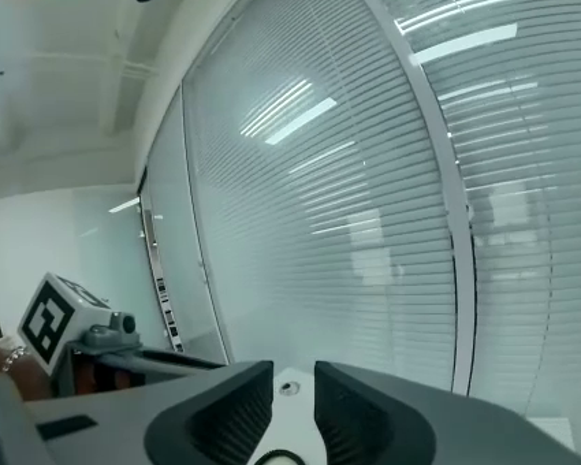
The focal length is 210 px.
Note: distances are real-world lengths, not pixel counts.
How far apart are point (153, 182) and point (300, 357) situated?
191.9 cm

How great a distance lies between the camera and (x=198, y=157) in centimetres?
101.6

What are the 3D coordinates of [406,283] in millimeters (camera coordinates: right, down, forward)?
(255, 107, 405)

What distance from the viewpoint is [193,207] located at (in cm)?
108.2

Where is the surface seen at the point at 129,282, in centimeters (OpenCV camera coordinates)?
(-215.2, 59.2, 230.2)

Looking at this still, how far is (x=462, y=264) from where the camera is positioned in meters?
0.295

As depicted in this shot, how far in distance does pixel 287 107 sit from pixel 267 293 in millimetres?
626

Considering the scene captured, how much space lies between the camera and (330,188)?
52.8 centimetres

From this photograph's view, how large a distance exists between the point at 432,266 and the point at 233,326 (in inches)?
35.43

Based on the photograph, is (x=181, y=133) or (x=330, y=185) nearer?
(x=330, y=185)

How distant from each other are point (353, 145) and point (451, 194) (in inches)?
9.97

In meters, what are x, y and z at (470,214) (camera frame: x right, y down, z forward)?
(0.330, -0.045, 0.310)

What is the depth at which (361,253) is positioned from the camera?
0.479m

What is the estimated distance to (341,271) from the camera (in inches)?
20.46

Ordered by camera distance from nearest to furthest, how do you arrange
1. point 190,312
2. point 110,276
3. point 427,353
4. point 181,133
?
point 427,353
point 181,133
point 190,312
point 110,276

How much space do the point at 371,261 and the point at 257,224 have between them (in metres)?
0.420

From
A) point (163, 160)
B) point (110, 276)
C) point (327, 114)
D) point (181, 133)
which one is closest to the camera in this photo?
point (327, 114)

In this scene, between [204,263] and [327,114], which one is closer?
[327,114]

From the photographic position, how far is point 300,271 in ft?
2.023

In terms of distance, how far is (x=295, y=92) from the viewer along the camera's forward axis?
576 millimetres

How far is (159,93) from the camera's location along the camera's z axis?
1.557 m

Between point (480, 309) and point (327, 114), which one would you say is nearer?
point (480, 309)

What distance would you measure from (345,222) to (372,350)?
346mm
